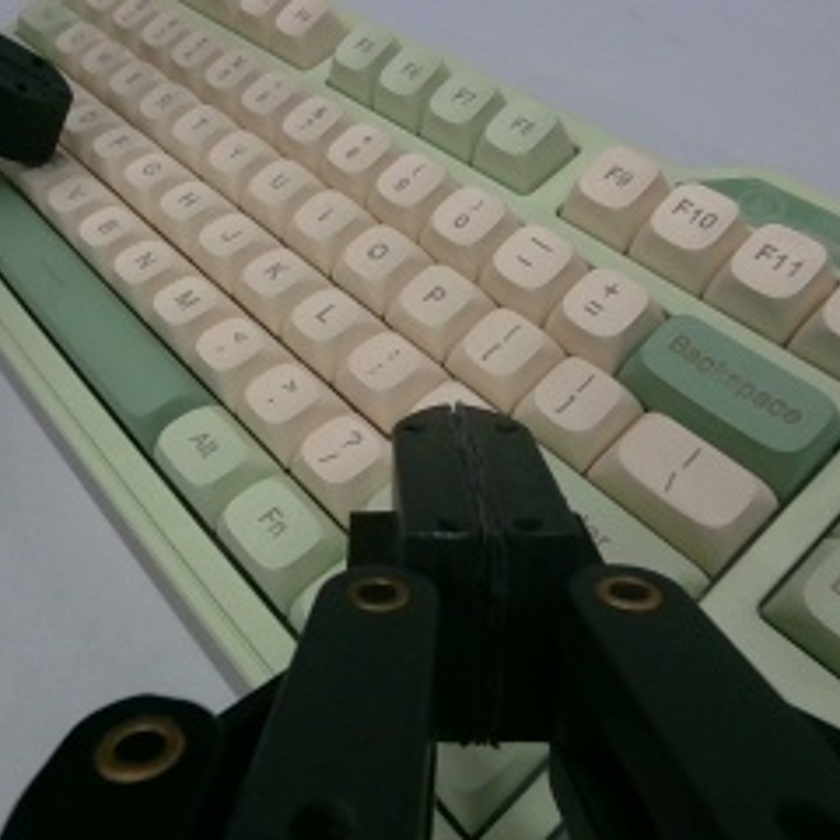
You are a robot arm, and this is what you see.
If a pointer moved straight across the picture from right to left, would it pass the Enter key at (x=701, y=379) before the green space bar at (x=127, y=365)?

Yes.

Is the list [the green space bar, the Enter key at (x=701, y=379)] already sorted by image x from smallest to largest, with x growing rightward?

Yes.

